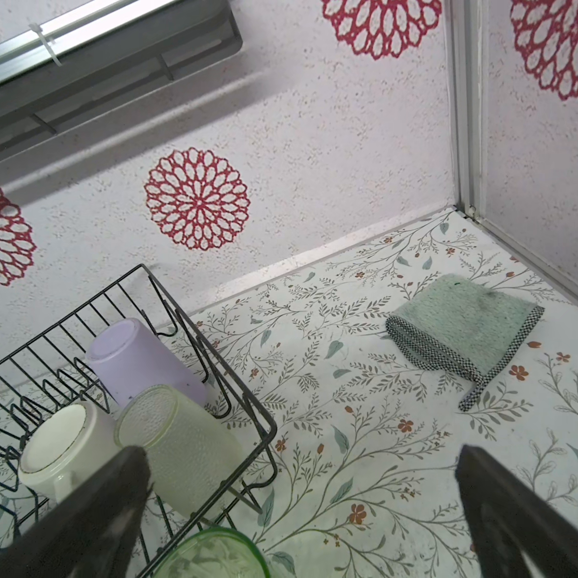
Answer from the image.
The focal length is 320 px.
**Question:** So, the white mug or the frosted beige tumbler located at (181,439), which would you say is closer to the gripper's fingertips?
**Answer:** frosted beige tumbler

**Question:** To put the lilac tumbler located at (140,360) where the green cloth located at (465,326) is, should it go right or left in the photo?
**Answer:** right

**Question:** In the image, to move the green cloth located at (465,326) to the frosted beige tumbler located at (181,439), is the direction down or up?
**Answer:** down

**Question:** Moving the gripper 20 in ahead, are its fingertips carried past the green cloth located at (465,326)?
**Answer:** Yes.

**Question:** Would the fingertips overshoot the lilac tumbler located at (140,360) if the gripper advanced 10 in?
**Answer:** Yes.

